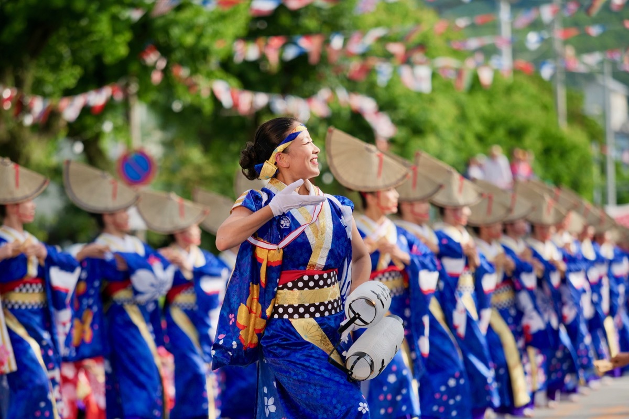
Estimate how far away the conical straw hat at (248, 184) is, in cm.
1668.7
